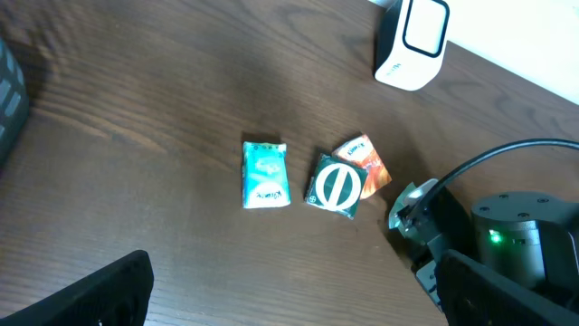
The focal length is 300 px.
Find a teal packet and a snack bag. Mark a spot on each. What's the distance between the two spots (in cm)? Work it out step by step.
Teal packet: pixel (266, 186), depth ~ 33.0 cm
Snack bag: pixel (356, 152), depth ~ 38.9 cm
Gap across the image ~ 12.1 cm
Depth gap = 38.9 - 33.0 = 5.9 cm
Straight-line distance = sqrt(gap across the image**2 + depth gap**2) = sqrt(12.1**2 + 5.9**2) = 13.5 cm
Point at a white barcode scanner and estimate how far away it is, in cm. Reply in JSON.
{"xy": [411, 43], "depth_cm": 41.5}
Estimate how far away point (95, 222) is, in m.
0.294
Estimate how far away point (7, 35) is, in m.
0.303
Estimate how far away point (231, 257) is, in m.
0.332
